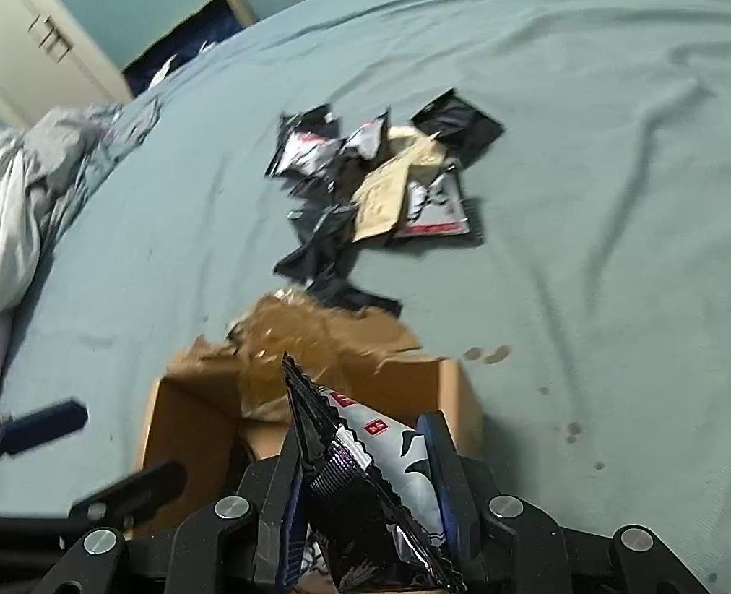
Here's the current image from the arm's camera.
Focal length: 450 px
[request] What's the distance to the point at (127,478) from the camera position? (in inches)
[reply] That's 5.5 in.
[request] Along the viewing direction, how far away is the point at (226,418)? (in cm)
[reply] Depth: 28.5 cm.
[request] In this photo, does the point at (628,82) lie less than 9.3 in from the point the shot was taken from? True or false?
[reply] false
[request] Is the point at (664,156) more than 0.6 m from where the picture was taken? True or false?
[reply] false
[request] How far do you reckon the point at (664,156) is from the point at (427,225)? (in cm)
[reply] My estimate is 18.4 cm.
